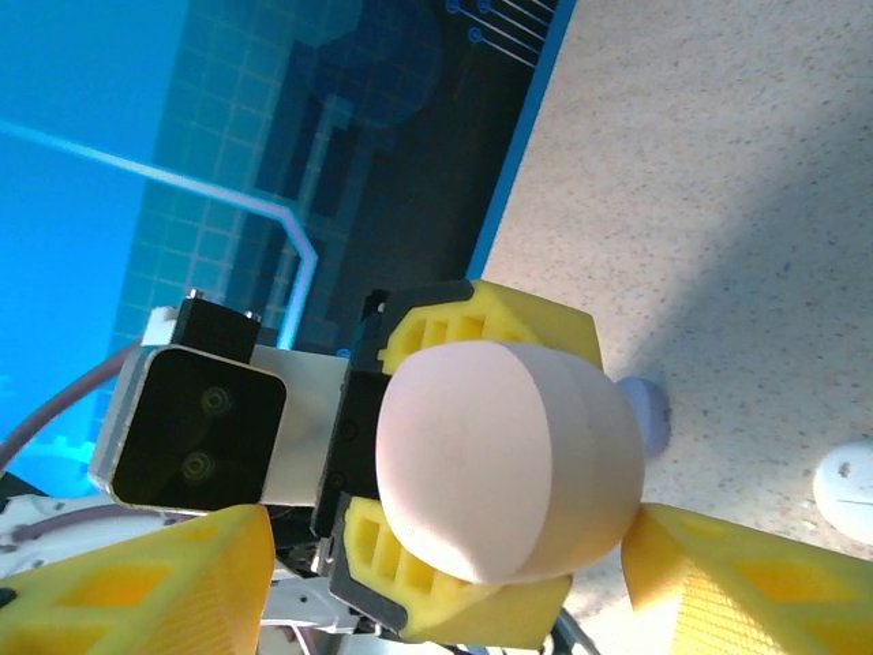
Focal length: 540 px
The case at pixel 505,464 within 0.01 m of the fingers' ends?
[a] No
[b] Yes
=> a
